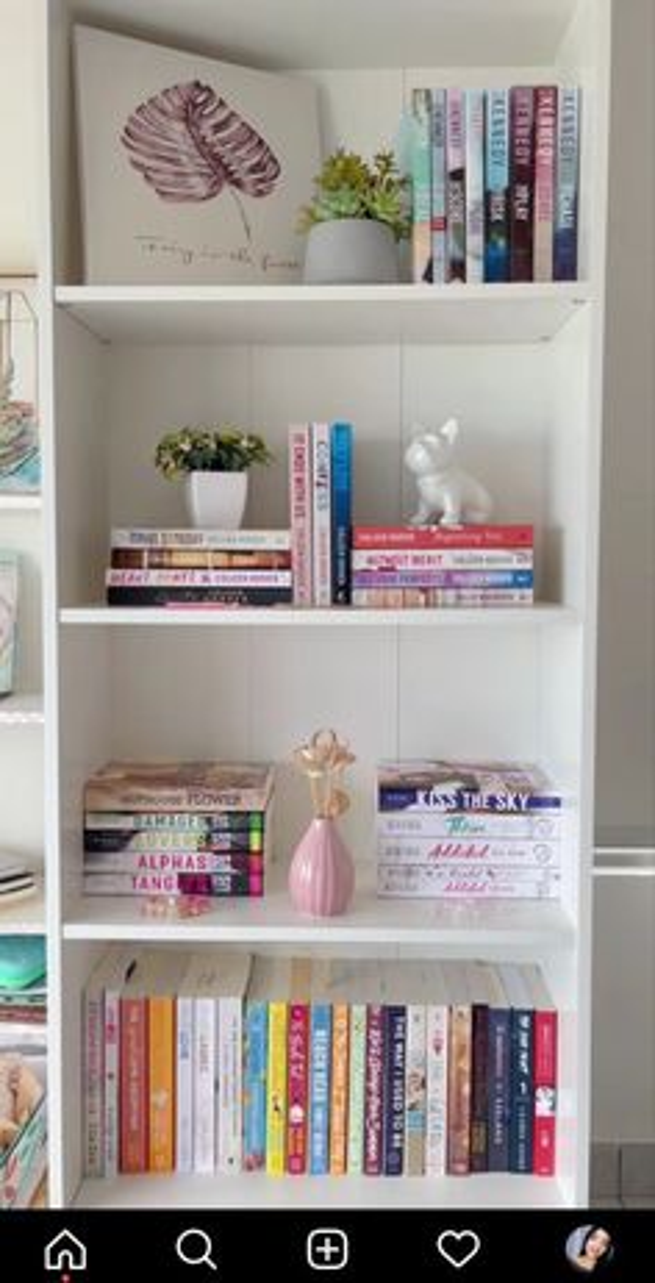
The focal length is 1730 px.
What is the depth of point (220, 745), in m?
2.185
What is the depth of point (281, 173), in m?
2.047
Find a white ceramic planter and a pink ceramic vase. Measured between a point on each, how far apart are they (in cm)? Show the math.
White ceramic planter: pixel (351, 254), depth ≈ 192.9 cm
Pink ceramic vase: pixel (320, 870), depth ≈ 195.6 cm
Difference across the image ≈ 69.3 cm
Depth difference = 195.6 - 192.9 = 2.7 cm
Distance = √(difference across the image² + depth difference²) = √(69.3² + 2.7²) = 69.4 cm
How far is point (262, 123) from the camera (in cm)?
204.3
